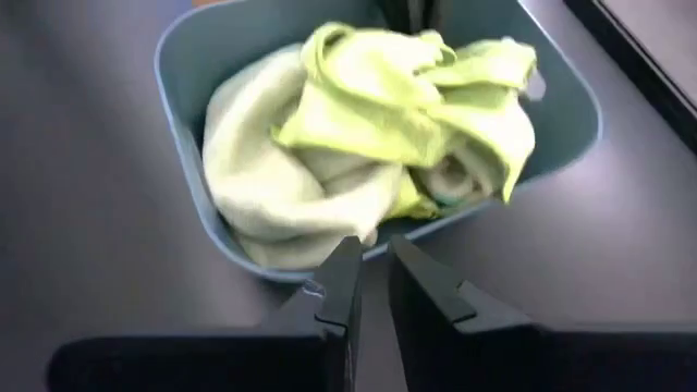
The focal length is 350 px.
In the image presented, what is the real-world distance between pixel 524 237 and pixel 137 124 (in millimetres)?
374

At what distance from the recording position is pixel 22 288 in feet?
0.83

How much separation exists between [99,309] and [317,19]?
0.27m

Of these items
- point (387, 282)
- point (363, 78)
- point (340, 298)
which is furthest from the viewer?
point (387, 282)

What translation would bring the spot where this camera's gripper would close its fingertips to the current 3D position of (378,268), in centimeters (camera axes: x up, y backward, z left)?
(-4.2, -19.2, -1.5)

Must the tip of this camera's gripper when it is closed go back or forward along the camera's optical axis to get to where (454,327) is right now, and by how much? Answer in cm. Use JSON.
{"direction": "back", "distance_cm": 5.0}

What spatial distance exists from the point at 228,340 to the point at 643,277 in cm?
44.0

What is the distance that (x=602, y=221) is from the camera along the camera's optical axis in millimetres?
363

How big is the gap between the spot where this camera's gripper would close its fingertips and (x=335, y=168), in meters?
0.13

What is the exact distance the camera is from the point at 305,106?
0.693 ft

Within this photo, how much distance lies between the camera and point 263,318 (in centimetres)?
27.2

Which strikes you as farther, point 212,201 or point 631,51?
point 631,51

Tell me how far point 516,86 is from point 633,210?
26.8 cm

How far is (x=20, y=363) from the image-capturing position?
23.8 cm

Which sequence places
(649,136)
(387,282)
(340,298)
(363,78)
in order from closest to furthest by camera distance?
(340,298) → (363,78) → (387,282) → (649,136)

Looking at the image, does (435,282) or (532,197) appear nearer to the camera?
(435,282)

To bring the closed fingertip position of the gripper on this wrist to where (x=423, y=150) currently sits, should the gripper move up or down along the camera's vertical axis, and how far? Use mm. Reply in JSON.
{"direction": "up", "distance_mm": 47}

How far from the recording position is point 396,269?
9.2cm

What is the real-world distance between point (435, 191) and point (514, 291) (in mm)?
138

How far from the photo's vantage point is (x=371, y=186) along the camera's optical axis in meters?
0.23

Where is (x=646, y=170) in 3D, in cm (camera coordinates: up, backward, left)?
(3.0, -40.4, -34.4)

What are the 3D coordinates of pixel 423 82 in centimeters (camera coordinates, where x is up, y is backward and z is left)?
(6.8, -21.2, -4.5)

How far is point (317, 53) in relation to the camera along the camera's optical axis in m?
0.21

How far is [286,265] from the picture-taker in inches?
9.11

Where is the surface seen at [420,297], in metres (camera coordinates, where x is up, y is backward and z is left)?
(-0.021, -0.075, -0.015)

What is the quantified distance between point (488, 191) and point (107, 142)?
311 mm
